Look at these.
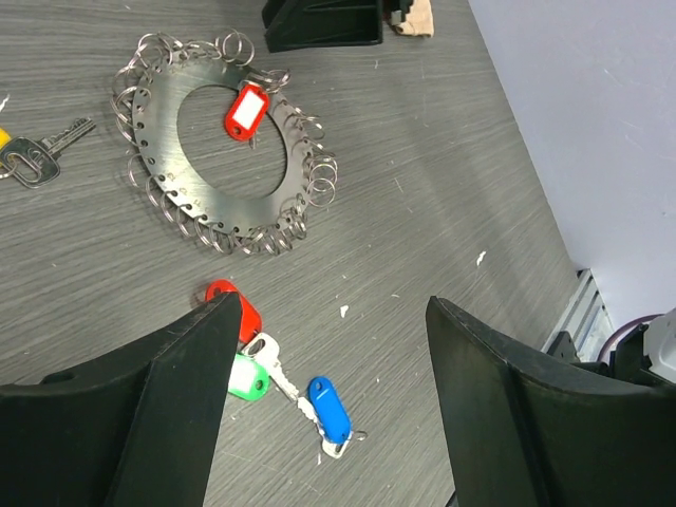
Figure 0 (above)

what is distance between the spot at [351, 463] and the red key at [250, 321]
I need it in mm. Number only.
129
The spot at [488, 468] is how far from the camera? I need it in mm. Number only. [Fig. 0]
88
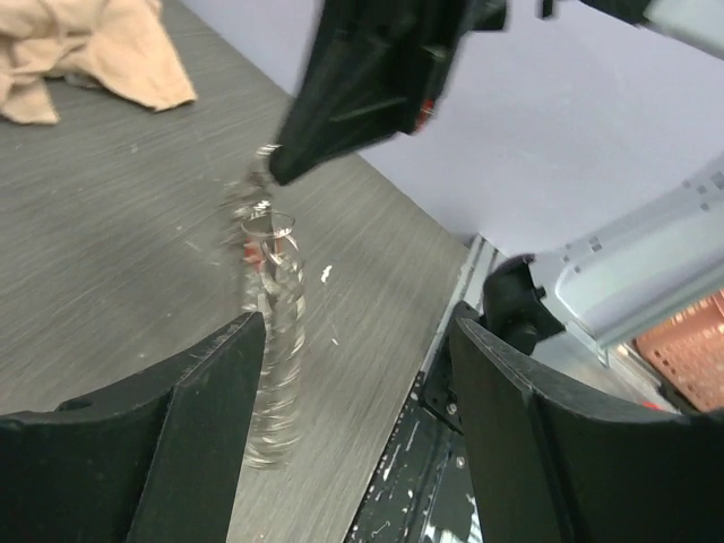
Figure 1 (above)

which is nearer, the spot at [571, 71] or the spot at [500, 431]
spot at [500, 431]
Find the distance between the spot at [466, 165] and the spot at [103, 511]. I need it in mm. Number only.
742
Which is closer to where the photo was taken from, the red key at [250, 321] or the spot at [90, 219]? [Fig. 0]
spot at [90, 219]
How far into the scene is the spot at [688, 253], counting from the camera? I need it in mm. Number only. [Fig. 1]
373
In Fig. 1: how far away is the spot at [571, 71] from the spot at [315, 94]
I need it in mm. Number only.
558
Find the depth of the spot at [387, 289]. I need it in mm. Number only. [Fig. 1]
564
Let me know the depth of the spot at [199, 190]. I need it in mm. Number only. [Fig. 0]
265
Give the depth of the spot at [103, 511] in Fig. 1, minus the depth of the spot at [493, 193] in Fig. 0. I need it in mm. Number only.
-491
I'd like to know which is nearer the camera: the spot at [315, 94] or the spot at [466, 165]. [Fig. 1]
spot at [315, 94]
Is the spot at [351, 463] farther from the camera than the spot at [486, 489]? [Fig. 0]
Yes
